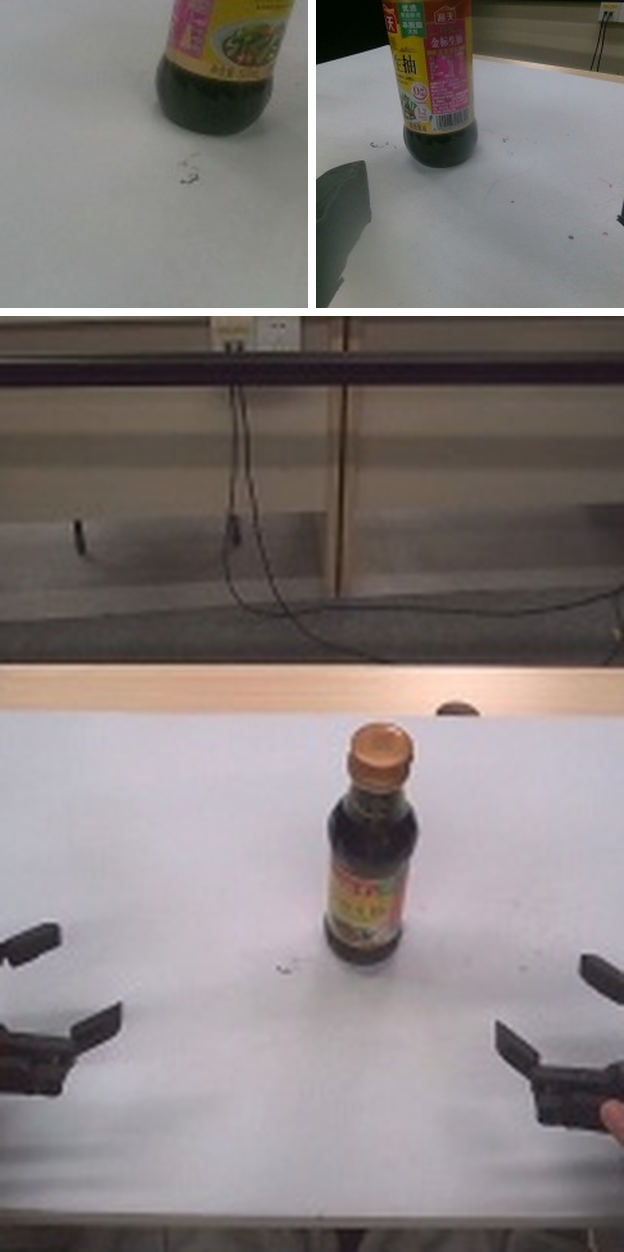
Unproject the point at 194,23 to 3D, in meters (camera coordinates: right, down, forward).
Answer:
(0.020, -0.068, 0.280)

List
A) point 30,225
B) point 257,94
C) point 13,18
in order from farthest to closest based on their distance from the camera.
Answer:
point 13,18 > point 257,94 > point 30,225

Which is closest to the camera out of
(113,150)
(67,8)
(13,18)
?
(113,150)

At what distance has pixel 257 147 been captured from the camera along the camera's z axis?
303mm

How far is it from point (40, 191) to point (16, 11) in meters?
0.237

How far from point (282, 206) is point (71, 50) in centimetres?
19.3

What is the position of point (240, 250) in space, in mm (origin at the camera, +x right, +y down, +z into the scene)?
(35, 41, 230)

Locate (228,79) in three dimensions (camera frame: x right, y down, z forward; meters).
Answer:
(0.038, -0.040, 0.290)

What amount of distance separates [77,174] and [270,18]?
0.125 meters

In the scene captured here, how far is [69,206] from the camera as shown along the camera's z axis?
0.234 m

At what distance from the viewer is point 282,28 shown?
0.287 meters

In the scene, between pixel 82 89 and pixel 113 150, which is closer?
pixel 113 150

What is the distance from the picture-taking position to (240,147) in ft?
0.985

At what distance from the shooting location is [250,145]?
1.002ft

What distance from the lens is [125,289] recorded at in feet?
0.656

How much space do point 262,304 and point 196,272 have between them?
0.027 meters

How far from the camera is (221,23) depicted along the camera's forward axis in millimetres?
275

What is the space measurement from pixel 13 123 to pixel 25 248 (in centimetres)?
9.7

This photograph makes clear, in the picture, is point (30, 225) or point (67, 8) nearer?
point (30, 225)

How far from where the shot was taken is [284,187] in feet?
0.905

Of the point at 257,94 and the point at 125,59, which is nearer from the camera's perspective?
the point at 257,94

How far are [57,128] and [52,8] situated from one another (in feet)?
0.628

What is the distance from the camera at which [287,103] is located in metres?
0.356
